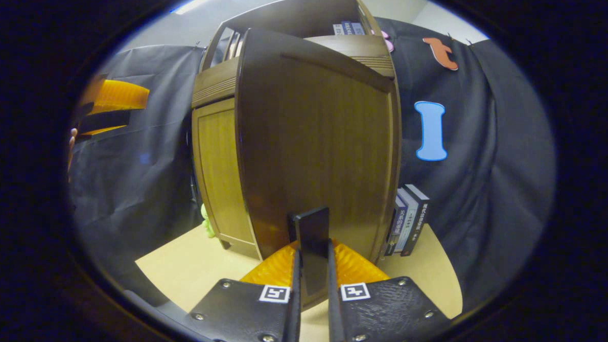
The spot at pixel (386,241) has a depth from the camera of fifty centimetres.
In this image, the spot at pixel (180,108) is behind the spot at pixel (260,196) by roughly fifty-three centimetres.
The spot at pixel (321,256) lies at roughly thirteen centimetres from the camera.
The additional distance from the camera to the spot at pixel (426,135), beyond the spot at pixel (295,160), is thirty-nine centimetres.
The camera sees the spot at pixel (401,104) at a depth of fifty-four centimetres.
